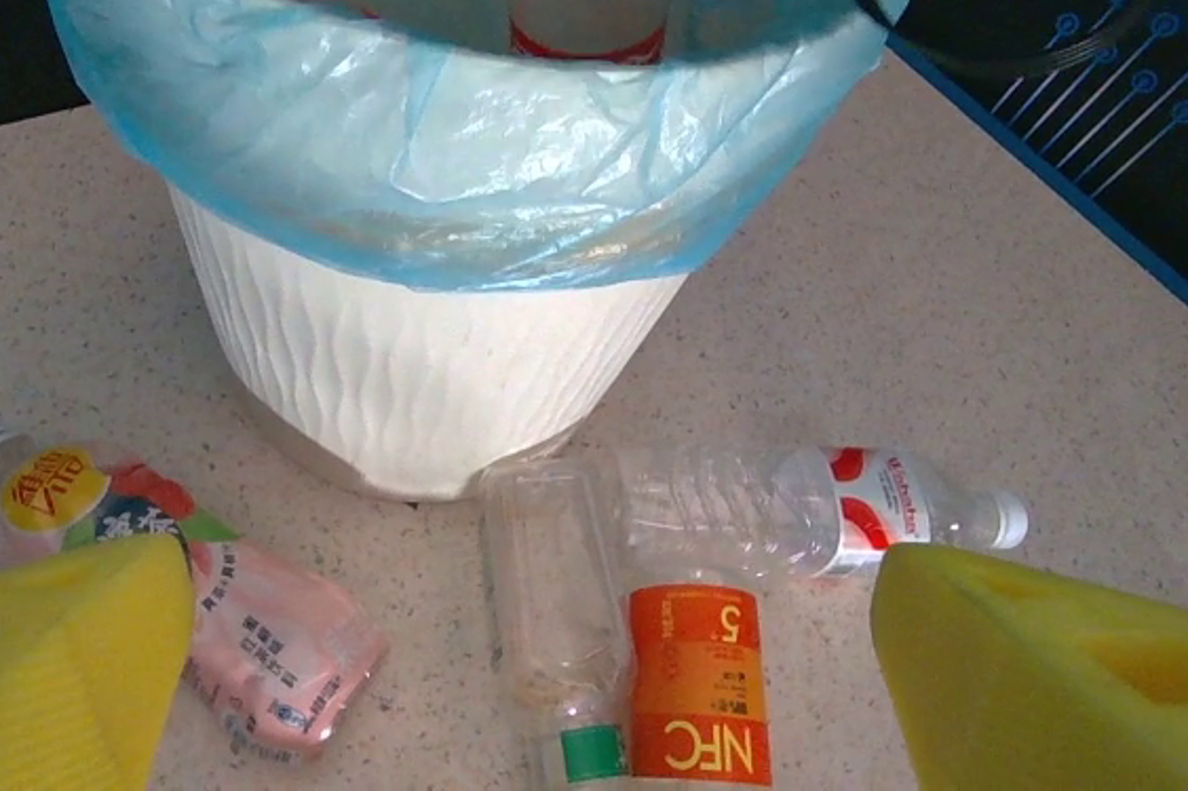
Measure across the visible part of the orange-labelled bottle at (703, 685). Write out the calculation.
Actual size ≈ 5.6 cm
Endpoints: (631, 685), (764, 685)
Size in the image = 764 - 631 = 133 px
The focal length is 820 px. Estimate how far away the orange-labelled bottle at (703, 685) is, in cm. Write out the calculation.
Depth = focal length * actual size / size in the image = 820 * 5.6 / 133 = 34.5 cm
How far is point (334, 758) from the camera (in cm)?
35.1
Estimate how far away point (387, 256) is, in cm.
21.1
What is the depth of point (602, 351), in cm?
31.8
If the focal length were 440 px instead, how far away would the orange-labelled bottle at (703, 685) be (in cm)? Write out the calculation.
Depth = focal length * actual size / size in the image = 440 * 5.6 / 133 = 18.5 cm
